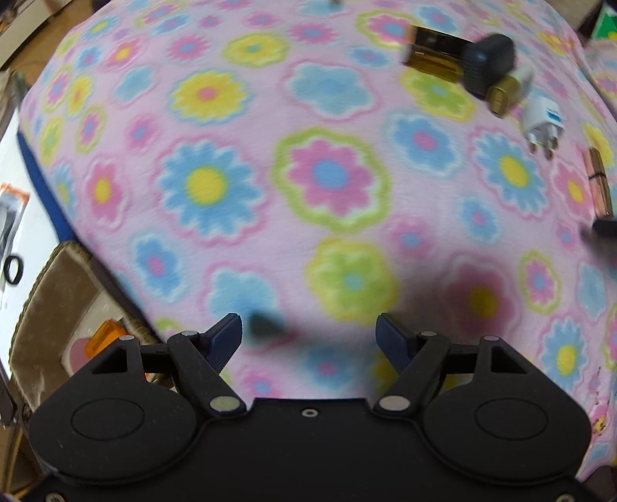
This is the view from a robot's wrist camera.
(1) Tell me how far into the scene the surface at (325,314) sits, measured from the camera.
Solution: 17.2 centimeters
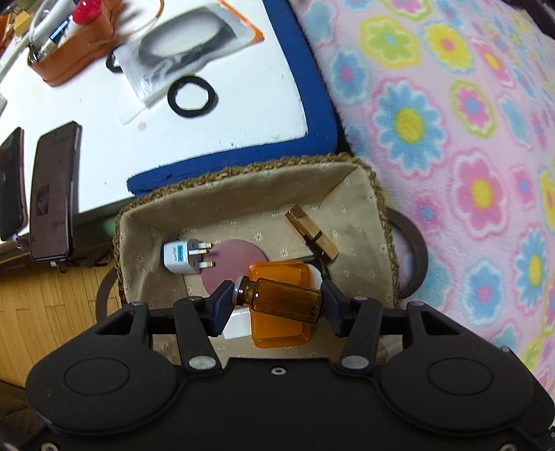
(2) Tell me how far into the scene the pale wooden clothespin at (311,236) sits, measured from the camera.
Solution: 27.7 centimeters
